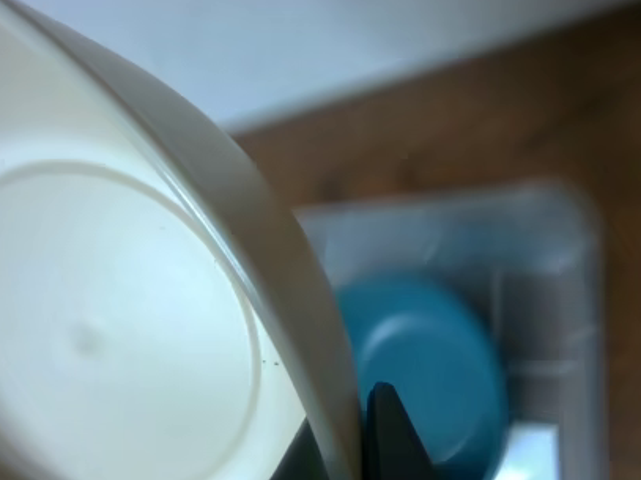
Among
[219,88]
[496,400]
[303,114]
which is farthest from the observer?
[303,114]

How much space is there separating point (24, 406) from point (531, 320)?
0.32 metres

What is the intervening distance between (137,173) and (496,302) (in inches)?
12.56

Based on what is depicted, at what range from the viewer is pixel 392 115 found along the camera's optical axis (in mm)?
475

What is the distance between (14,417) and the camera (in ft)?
0.52

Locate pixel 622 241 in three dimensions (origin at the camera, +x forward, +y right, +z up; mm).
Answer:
(335, 207, -1)

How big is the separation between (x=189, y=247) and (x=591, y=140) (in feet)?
1.11

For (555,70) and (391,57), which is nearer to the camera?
(555,70)

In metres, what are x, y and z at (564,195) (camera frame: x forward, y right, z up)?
(0.365, 0.180, 0.032)

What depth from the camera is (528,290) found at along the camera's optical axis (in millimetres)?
367

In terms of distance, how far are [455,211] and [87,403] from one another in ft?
1.07

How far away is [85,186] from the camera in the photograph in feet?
0.42

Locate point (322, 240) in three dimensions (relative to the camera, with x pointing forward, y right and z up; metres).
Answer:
(0.493, 0.002, 0.000)

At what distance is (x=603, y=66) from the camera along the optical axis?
0.36m

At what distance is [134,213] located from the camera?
125 millimetres

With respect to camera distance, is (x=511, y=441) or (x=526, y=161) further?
(x=526, y=161)

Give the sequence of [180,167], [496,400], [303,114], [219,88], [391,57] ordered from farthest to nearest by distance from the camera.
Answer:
[303,114] > [219,88] > [391,57] > [496,400] > [180,167]

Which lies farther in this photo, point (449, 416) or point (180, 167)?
point (449, 416)

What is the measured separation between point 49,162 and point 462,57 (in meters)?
0.39

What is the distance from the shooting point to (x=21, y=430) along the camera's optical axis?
15.8 centimetres

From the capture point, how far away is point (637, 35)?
355mm

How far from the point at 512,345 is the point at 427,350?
2.45 inches

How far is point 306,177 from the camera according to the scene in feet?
1.72
